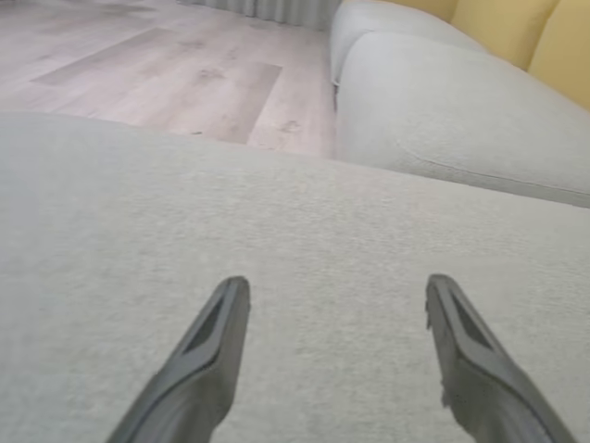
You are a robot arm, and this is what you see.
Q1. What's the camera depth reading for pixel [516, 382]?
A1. 7.1 cm

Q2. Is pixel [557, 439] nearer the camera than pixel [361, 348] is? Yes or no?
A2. Yes

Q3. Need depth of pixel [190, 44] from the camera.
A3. 236.8 cm

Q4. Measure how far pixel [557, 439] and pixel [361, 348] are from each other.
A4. 15.4 cm

